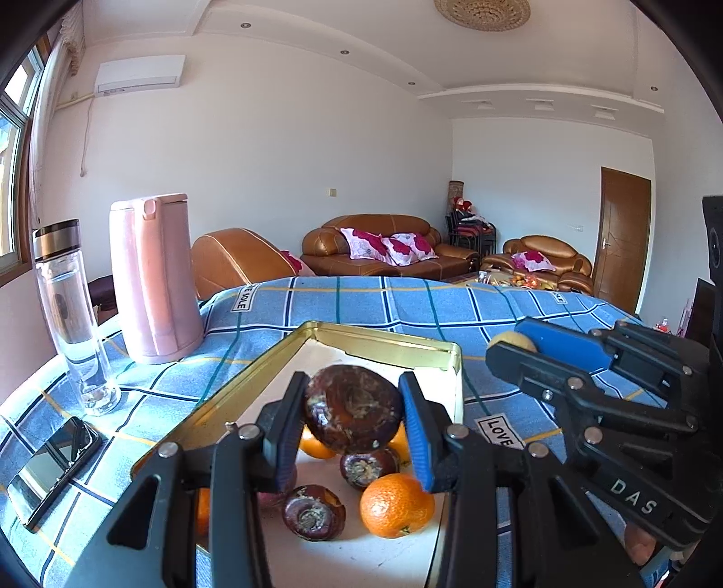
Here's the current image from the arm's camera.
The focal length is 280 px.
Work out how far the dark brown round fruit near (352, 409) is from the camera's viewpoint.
94 mm.
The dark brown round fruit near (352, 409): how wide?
37 mm.
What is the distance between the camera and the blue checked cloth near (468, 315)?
428 mm.
